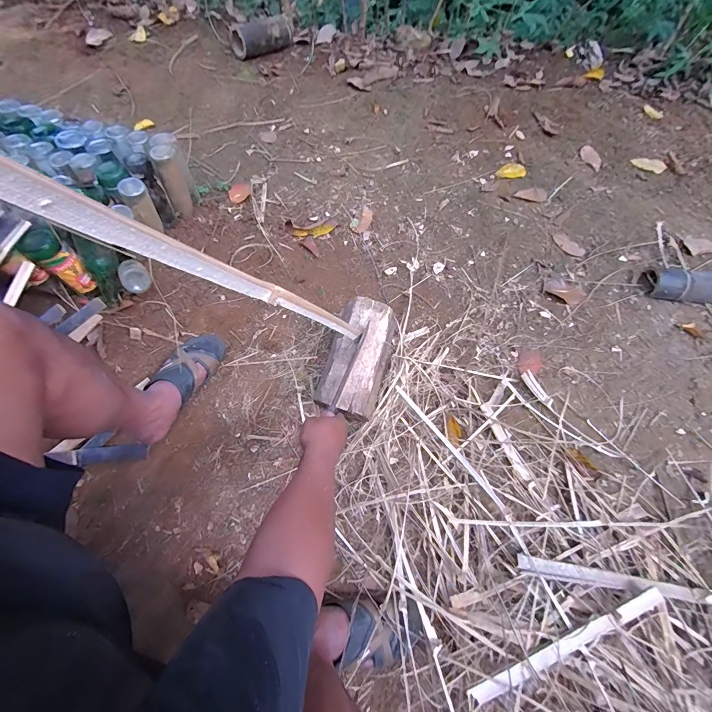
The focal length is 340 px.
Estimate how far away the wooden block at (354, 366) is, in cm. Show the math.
Edges: (377, 301), (337, 413)
Real size: about 27.2 cm
Size in pixels = sqrt((377 - 337)^2 + (413 - 301)^2) = 119 px
Distance = focal length * real size / size in pixels = 340 * 27.2 / 119 = 77.7 cm
